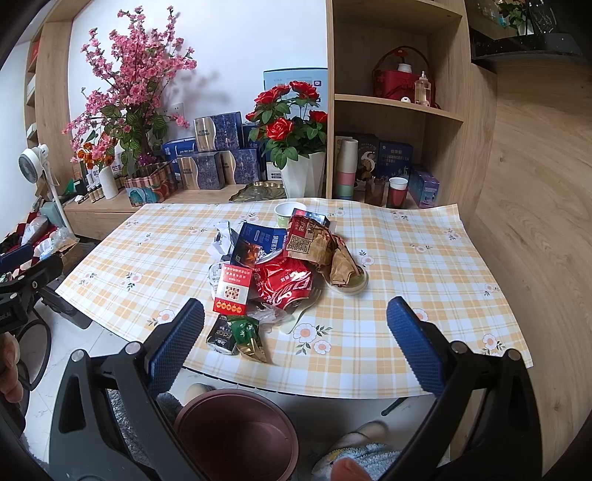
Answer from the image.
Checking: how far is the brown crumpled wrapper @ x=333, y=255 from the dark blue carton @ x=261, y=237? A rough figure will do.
about 17 cm
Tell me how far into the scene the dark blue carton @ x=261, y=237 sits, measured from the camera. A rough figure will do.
about 49 cm
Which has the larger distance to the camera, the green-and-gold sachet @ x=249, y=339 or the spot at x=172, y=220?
the spot at x=172, y=220
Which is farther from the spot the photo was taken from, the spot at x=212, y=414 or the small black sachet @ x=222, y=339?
the spot at x=212, y=414
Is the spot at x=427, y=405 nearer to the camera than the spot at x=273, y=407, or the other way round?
the spot at x=273, y=407
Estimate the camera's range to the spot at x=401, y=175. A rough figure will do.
about 89 cm
